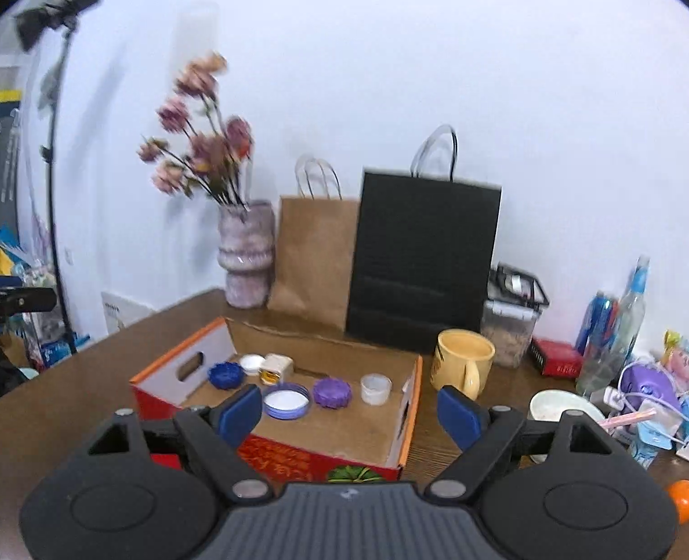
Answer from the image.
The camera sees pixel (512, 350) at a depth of 22.5in.
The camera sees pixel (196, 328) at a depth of 25.8in.
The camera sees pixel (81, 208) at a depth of 45.9in.
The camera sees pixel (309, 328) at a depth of 27.4in.
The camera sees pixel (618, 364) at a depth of 18.6in.
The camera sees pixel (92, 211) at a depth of 44.6in.
